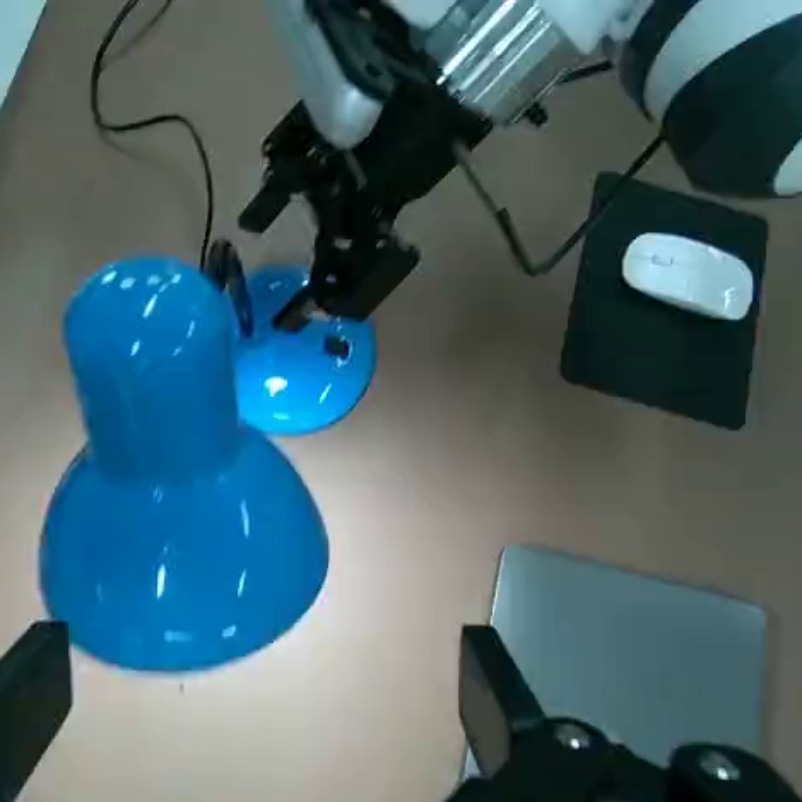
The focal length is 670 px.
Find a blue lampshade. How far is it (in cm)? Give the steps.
Pixel: (185, 551)
Edges: (184, 264), (184, 669)
Apparent size = 669 - 264 = 405 px
Real size ≈ 13.0 cm
Distance from the camera = focal length · real size / apparent size = 670 · 13.0 / 405 = 21.5 cm
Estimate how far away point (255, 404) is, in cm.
51.8
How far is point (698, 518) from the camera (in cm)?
52.5
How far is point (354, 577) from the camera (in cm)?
50.1
